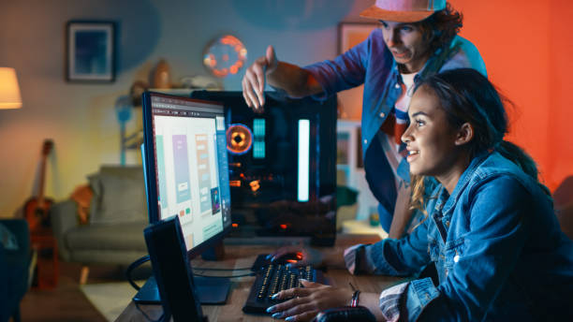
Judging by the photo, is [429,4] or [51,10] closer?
[429,4]

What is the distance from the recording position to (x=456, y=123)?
819 millimetres

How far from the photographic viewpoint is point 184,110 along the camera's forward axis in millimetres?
912

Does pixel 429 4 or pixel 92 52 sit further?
pixel 92 52

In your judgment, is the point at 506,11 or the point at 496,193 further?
the point at 506,11

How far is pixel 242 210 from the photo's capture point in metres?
1.28

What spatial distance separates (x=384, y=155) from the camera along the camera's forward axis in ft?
4.49

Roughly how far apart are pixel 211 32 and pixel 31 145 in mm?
2074

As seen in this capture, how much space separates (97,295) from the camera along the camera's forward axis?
2.95 m

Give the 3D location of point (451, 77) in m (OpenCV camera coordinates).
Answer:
(0.32, -0.16, 0.84)

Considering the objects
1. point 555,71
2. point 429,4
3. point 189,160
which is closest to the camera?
point 189,160

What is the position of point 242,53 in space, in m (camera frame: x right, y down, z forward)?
(-0.42, -1.04, 4.20)

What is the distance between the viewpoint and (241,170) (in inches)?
50.3

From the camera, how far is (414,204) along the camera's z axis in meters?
1.17

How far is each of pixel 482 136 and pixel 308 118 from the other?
0.58m

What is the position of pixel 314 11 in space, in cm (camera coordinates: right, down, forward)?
(27, -146, 422)

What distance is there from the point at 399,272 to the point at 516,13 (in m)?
3.83

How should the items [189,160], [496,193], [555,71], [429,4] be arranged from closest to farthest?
[496,193] < [189,160] < [429,4] < [555,71]

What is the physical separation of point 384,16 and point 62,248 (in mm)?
2989

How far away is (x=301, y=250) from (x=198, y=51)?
136 inches

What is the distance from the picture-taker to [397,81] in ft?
4.25

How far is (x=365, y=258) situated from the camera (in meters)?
1.05

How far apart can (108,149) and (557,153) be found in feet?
13.3
